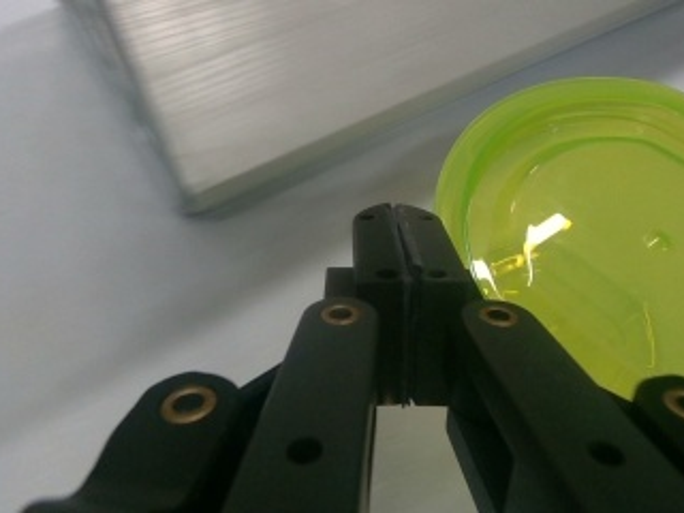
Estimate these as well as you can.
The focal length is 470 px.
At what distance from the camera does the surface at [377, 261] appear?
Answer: Approximately 0.094 metres
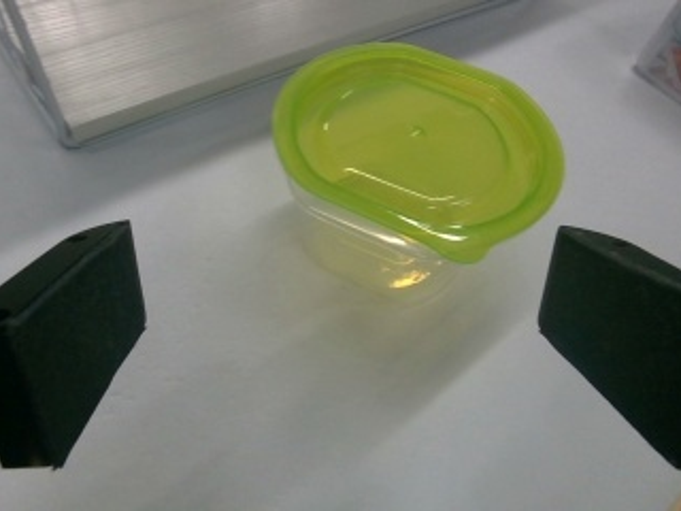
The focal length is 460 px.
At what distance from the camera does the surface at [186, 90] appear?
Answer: Approximately 0.238 metres
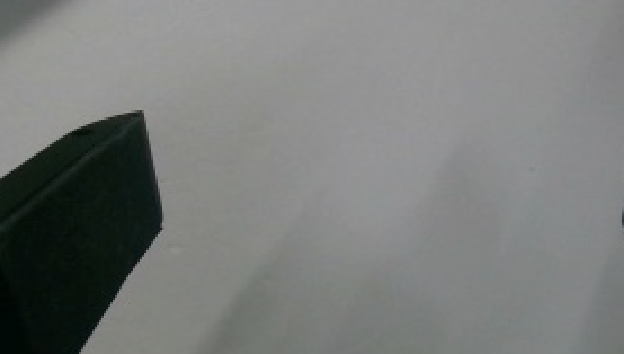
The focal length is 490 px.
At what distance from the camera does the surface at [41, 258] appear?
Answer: Approximately 0.069 metres
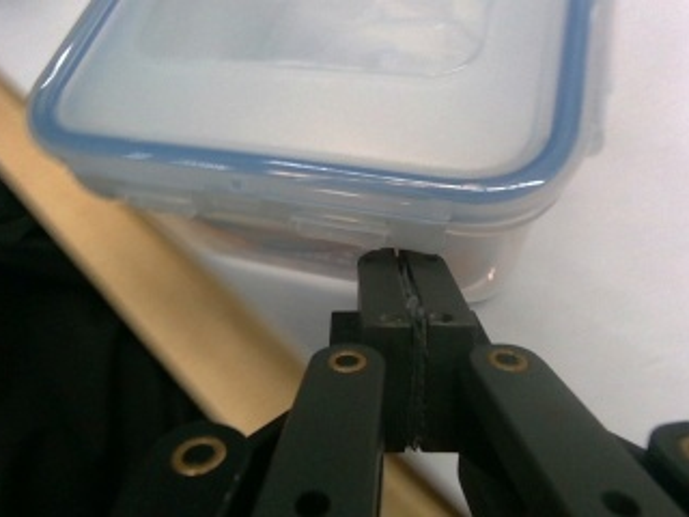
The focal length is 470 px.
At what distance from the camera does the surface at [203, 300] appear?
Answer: Approximately 0.169 metres
